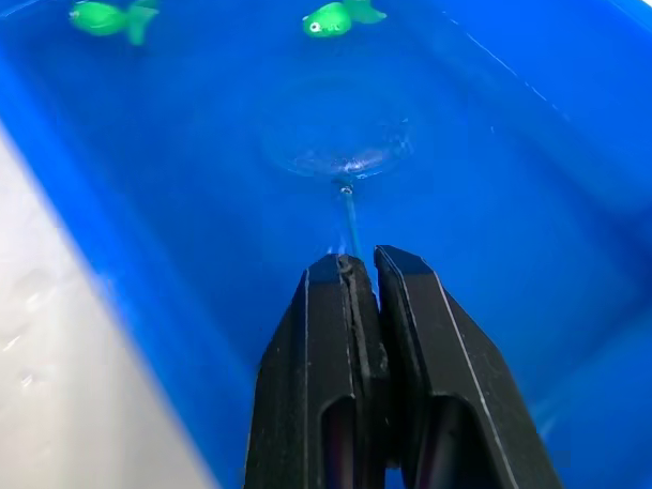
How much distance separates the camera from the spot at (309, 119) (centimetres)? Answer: about 17.1 cm
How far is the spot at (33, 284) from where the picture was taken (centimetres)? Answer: about 16.9 cm
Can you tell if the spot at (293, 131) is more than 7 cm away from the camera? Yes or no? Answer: yes
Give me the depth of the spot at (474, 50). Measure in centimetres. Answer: about 18.7 cm
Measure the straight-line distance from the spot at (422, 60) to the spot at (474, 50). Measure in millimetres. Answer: about 25 mm
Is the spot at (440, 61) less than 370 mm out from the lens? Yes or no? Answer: yes
